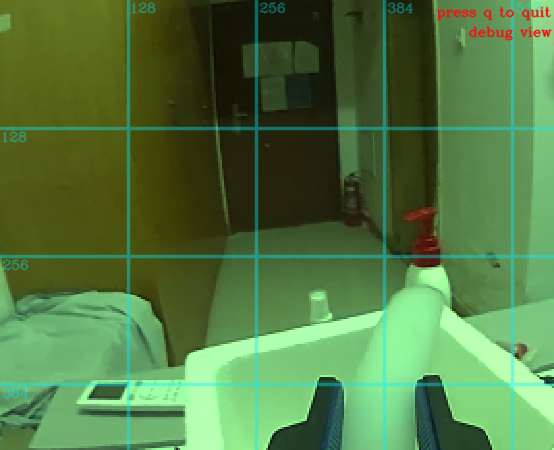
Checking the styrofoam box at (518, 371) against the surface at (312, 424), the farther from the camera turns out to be the styrofoam box at (518, 371).
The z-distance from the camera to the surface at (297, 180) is 3937 mm.
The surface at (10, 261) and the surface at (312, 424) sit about 1620 mm from each other.
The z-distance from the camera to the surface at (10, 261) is 1387 mm.
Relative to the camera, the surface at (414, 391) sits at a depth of 117 mm.
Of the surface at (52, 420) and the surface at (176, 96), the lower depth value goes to the surface at (52, 420).
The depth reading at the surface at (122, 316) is 1286 mm.
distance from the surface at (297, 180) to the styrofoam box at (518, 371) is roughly 3774 mm
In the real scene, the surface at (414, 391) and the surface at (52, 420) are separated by 505 mm, point to point.
